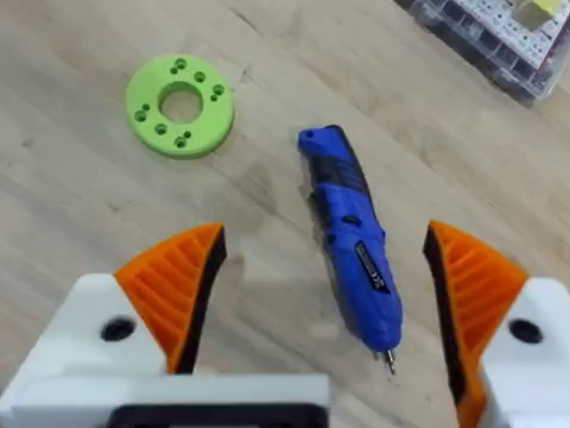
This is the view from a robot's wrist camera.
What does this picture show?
A robot gripper with orange finger pads is over a wooden surface holding a blue power screwdriver, a green ring with holes, and part of a clear plastic case.
How far from the camera would you say the screwdriver @ column 349, row 243 is?
Around 35.5 cm
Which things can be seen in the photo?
Screwdriver, green ring, plastic case, gripper fingers, wooden surface
Find out if the spot at pixel column 537, row 127 is farther than 100 cm from the camera
Return a boolean.
False
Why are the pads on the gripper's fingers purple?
The pads on the gripper's fingers are orange and black, not purple.
Guess how far the disc @ column 179, row 106 is from the lens.
Around 39.4 cm
Taking depth into account, what's the distance between the screwdriver @ column 349, row 243 and the spot at pixel column 70, row 264?
Around 23.1 cm
